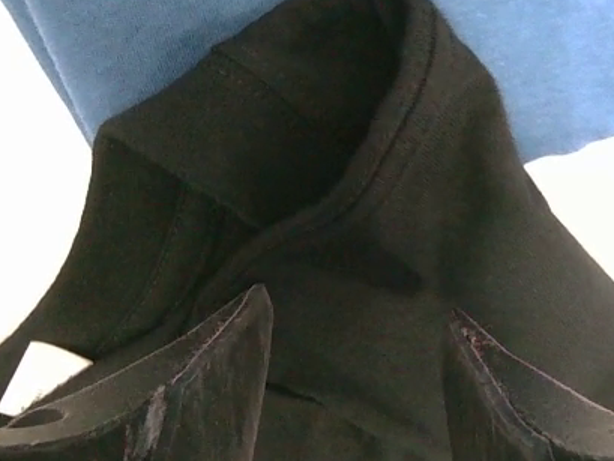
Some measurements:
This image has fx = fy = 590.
Query: Need depth of the surface at 50,195 from the camera. Report lengths in centimeters. Roughly is fine. Answer in a sentence.
Result: The surface at 50,195 is at a depth of 15 centimeters.
Query: In this image, is the surface at 313,332 over 7.6 centimeters away from the camera?
Result: yep
Query: In this picture, how far from the camera is the surface at 533,74, in centimeters? Roughly is fine. Answer in a sentence.
Result: The image puts the surface at 533,74 at a depth of 13 centimeters.
Query: In this image, which is closer: the surface at 252,48 or the surface at 578,380? Answer in a sentence.
Result: Between the surface at 252,48 and the surface at 578,380, the lens is nearest to the surface at 252,48.
Query: Can you tell how far the surface at 515,305 is from the camera, in centimeters? Roughly is fine. Answer in a sentence.
Result: Along the camera's viewing axis, the surface at 515,305 is 14 centimeters out.
Query: Estimate the distance between the camera and the surface at 586,207. Report lengths in centimeters. Roughly is fine. Answer in a sentence.
Result: The depth of the surface at 586,207 is 16 centimeters.
